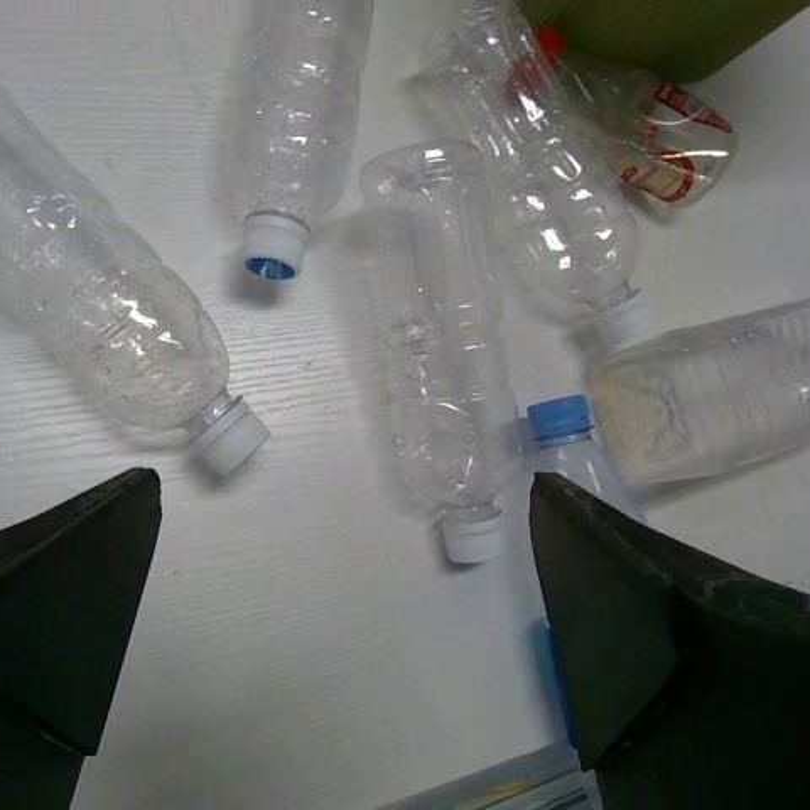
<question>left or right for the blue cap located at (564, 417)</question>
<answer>Pretty sure it's right.</answer>
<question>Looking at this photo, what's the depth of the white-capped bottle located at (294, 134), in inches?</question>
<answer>Roughly 12.5 inches.</answer>
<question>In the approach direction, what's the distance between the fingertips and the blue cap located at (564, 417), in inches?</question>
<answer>About 5.5 inches along the axis.</answer>
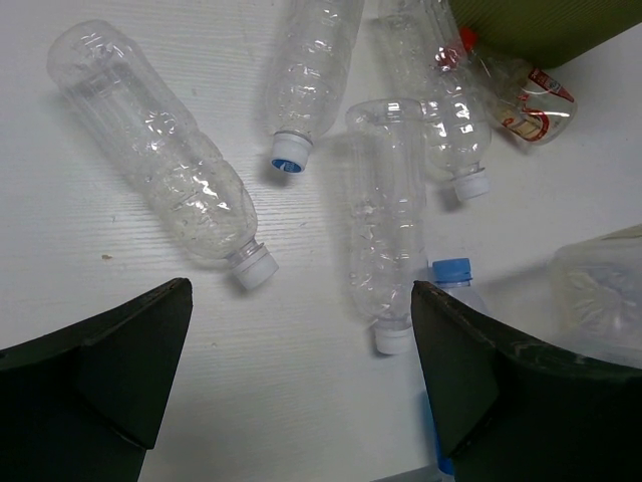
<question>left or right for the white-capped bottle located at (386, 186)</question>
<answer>Pretty sure it's right.</answer>
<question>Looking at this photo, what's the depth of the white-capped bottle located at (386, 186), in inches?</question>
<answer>Roughly 12.6 inches.</answer>
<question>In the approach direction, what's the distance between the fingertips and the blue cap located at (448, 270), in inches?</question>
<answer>About 4.7 inches along the axis.</answer>
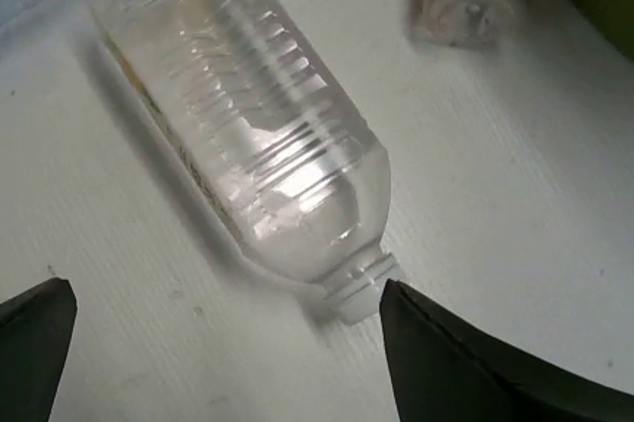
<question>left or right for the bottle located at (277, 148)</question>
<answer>Pretty sure it's right.</answer>
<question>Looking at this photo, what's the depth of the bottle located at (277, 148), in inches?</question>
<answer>Roughly 10.3 inches.</answer>
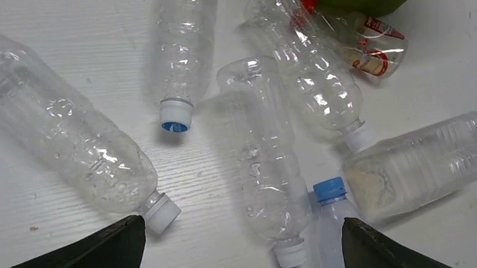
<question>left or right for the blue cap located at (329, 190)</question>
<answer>Pretty sure it's right.</answer>
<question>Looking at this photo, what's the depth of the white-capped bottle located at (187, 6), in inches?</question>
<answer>Roughly 13.7 inches.</answer>
